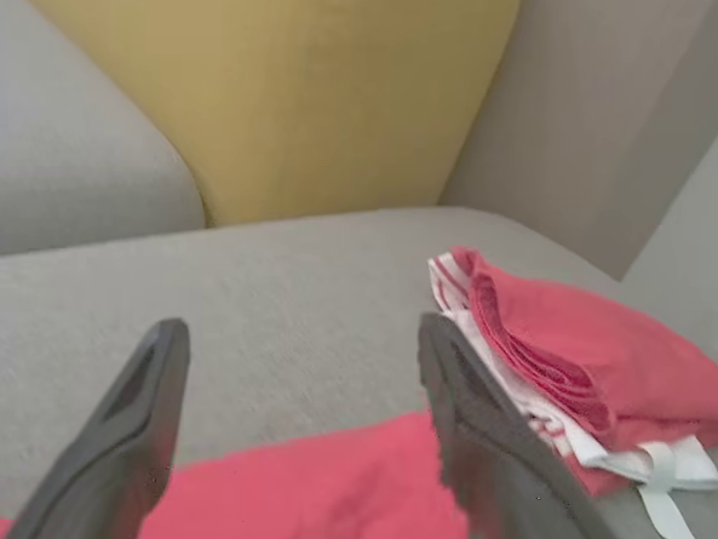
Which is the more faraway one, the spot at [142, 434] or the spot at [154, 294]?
the spot at [154, 294]
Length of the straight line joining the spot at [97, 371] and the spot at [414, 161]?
around 50.3 cm
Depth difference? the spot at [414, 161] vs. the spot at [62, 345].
around 42.0 cm
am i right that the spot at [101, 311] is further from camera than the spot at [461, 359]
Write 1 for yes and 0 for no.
1
